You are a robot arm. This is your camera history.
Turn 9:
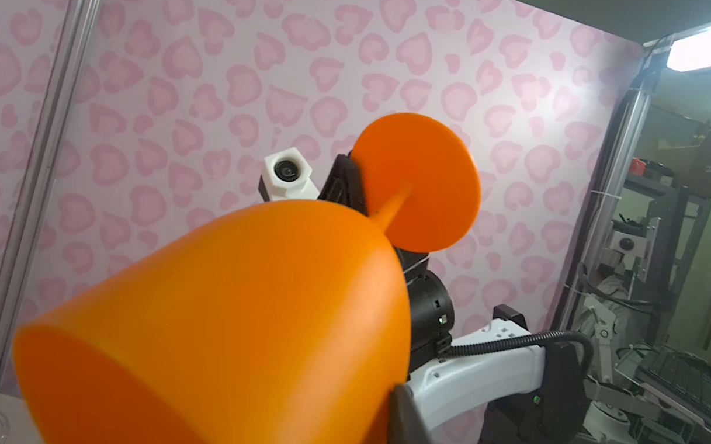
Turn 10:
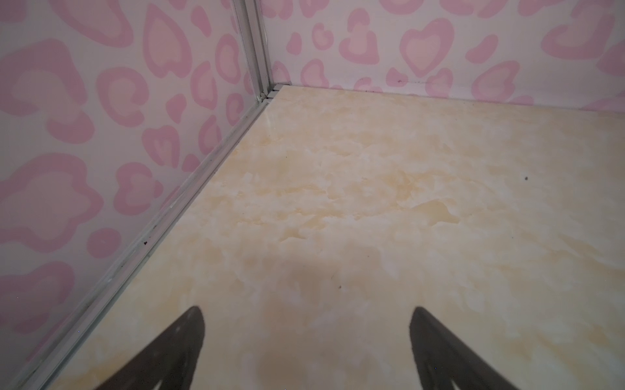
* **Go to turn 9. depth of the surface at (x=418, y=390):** 359 millimetres
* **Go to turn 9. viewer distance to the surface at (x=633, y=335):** 745 millimetres
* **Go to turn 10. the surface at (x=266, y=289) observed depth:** 191 millimetres
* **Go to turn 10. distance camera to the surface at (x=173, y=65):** 294 millimetres
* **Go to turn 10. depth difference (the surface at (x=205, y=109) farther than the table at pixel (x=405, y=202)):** 126 millimetres
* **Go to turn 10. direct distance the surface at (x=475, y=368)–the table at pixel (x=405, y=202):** 187 millimetres
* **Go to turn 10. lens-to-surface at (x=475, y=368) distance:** 61 millimetres
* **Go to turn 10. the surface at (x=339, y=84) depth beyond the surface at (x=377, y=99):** 65 millimetres
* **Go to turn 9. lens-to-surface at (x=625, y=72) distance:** 763 millimetres
